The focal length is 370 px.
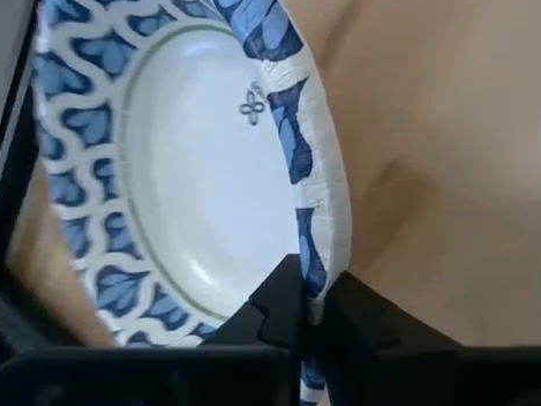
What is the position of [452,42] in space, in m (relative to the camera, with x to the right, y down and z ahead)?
(0.074, -0.065, 0.150)

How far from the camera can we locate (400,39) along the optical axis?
6.22 inches

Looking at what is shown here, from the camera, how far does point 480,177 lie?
0.15m

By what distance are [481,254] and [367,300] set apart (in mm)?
109

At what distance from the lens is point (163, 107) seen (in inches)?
6.52

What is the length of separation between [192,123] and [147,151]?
0.103 feet

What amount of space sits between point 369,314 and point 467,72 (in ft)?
0.41

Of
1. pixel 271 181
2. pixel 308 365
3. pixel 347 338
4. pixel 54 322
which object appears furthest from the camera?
pixel 54 322

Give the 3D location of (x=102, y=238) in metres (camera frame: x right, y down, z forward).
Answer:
(-0.078, 0.016, 0.173)

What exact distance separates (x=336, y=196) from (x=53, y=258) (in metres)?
0.26

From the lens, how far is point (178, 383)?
0.04 m

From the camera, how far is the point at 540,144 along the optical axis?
143mm

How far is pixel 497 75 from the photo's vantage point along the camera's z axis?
0.477 ft

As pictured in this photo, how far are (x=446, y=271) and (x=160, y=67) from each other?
0.15 meters

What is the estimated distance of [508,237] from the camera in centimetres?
15.2

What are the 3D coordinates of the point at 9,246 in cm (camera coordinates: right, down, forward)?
(-20.2, 3.4, 28.8)

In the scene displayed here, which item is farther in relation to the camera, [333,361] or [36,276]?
[36,276]

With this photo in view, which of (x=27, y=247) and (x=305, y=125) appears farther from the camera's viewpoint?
(x=27, y=247)

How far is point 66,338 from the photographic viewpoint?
264 mm

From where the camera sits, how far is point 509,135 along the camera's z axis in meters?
0.15

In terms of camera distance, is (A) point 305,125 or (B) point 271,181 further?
(B) point 271,181

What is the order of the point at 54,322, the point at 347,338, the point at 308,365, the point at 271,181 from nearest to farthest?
the point at 347,338 → the point at 308,365 → the point at 271,181 → the point at 54,322

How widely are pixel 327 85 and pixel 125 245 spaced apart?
0.395 feet
